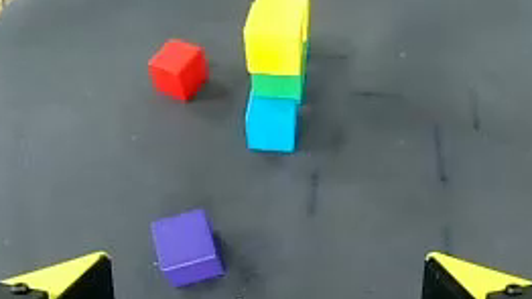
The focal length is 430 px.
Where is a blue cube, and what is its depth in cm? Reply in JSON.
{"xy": [273, 114], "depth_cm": 26.7}
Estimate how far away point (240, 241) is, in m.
0.241
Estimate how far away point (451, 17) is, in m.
0.369
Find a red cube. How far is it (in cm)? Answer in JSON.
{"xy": [177, 68], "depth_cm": 29.8}
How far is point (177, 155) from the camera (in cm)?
28.4
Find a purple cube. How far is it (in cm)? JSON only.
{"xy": [181, 236], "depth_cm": 21.2}
